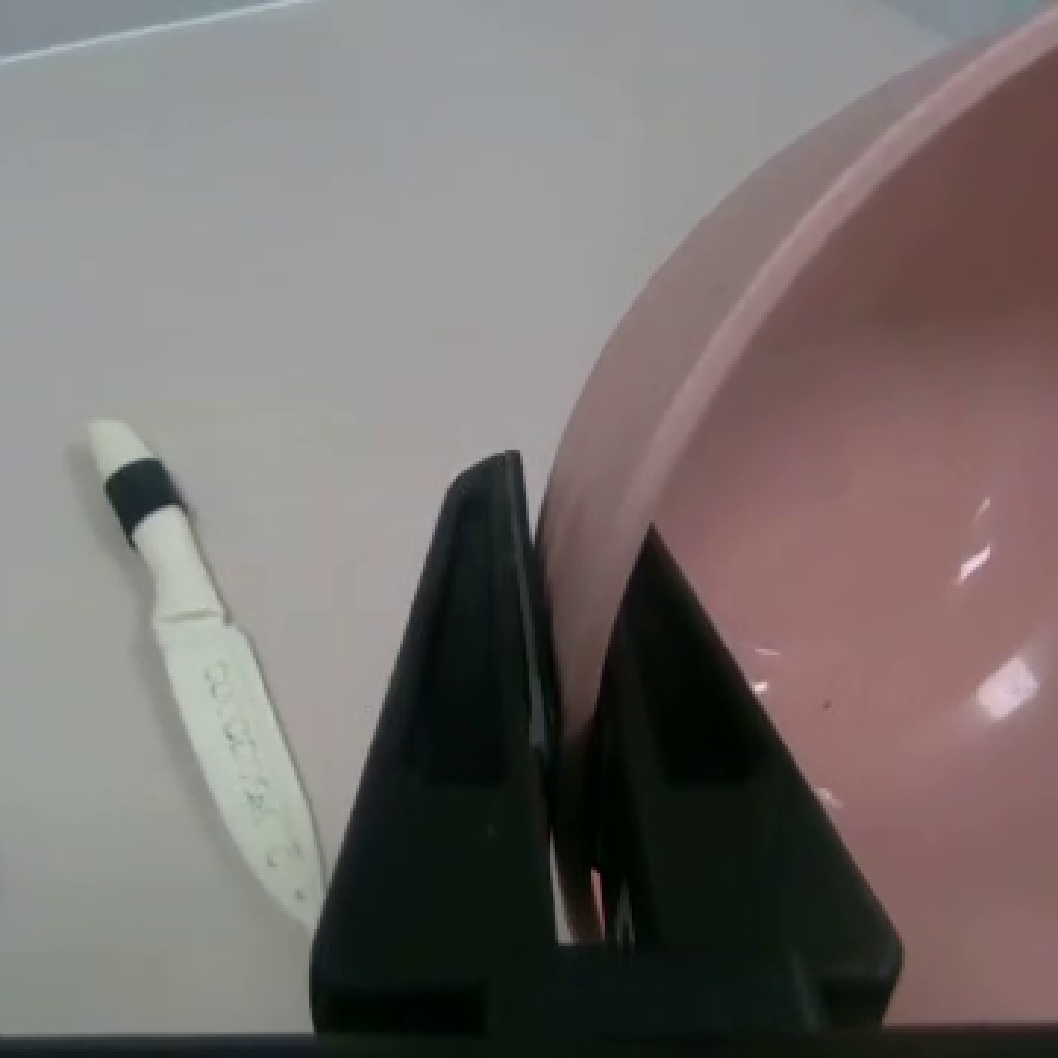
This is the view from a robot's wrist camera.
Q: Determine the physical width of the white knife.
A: I'd put it at 2.7 cm.
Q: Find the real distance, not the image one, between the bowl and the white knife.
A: About 22.4 cm.
